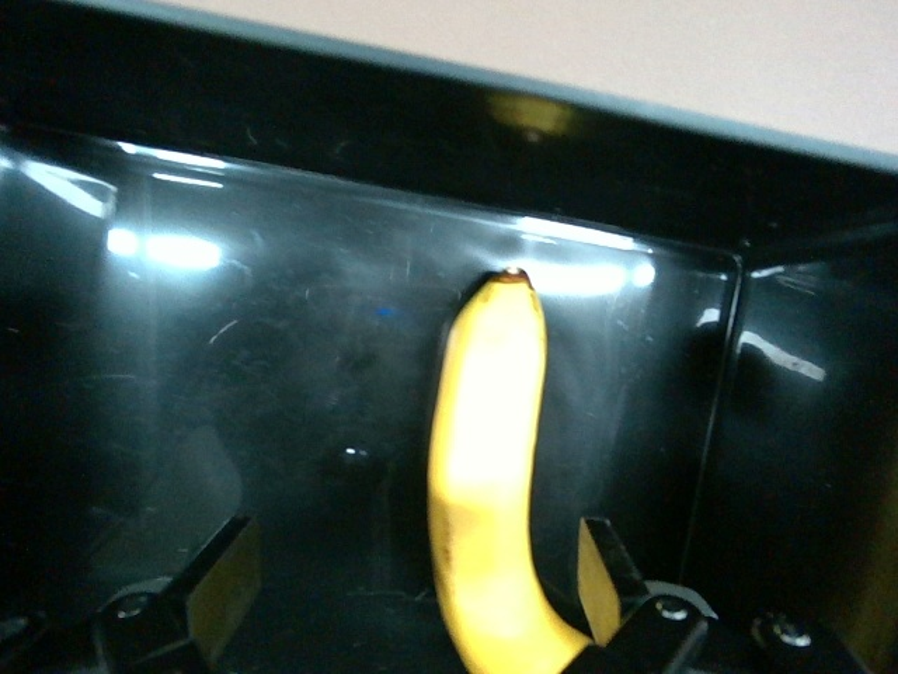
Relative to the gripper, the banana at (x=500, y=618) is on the right.
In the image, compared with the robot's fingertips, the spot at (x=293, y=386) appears higher.
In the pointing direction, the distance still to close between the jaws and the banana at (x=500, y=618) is 1.0 inches.
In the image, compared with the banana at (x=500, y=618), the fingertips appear higher.
